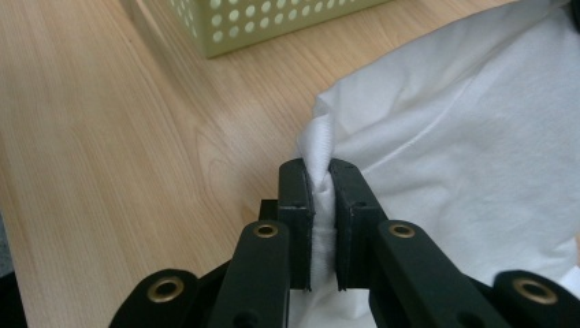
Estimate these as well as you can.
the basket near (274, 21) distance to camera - 0.27 meters
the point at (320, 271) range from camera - 0.09 meters
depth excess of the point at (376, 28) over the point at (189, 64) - 0.06 meters
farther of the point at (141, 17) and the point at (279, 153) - the point at (141, 17)
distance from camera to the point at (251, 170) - 0.22 meters
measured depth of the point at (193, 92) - 0.24 meters
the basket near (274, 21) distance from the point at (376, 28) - 0.12 meters
